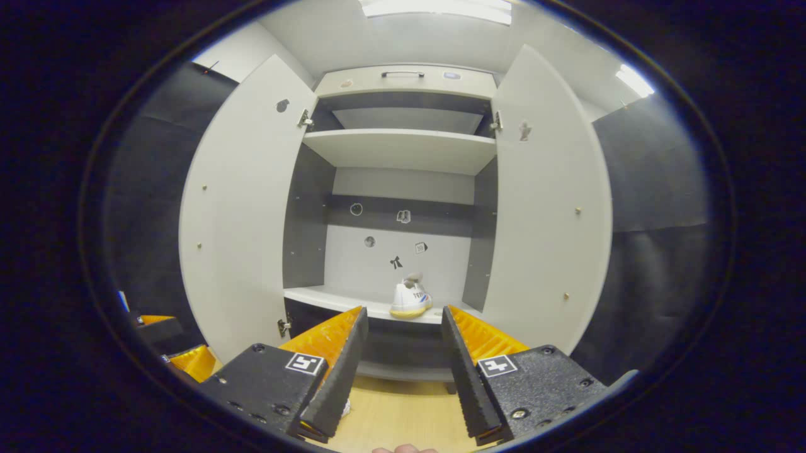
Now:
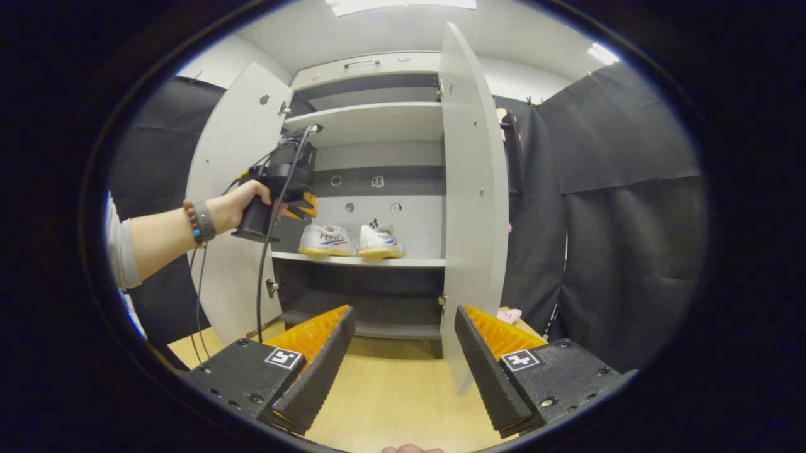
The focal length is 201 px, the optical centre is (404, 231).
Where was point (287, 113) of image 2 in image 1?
[308, 125]
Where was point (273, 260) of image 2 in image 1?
[286, 300]
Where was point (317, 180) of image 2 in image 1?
[334, 205]
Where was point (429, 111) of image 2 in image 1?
[478, 145]
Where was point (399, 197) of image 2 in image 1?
[426, 235]
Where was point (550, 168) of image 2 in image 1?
hidden
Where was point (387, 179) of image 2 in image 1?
[414, 215]
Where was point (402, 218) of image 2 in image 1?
[427, 259]
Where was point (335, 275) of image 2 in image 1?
hidden
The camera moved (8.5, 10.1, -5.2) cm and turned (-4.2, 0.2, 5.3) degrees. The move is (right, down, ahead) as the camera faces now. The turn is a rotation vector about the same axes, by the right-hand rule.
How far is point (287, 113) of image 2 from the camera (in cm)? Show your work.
Match in image 1: (308, 125)
Lens distortion: too large to triangulate
Depth by eye: about 45.0 cm
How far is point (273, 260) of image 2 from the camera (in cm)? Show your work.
Match in image 1: (286, 300)
Lens distortion: too large to triangulate
Depth by eye: about 47.6 cm
